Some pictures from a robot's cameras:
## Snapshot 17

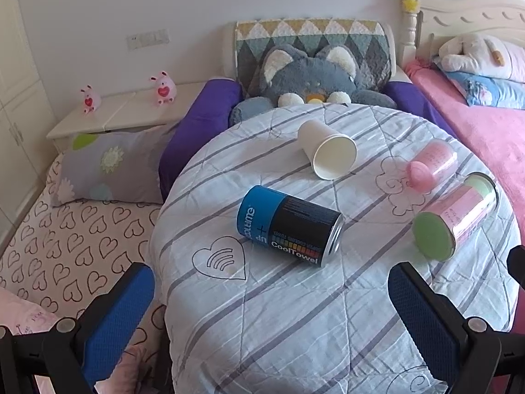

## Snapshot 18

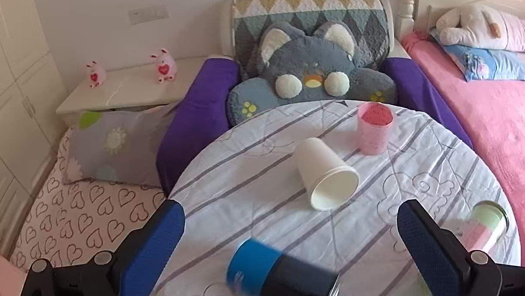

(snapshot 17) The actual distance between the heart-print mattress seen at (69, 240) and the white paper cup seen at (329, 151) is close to 1079 mm.
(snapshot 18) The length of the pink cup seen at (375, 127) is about 89 mm.
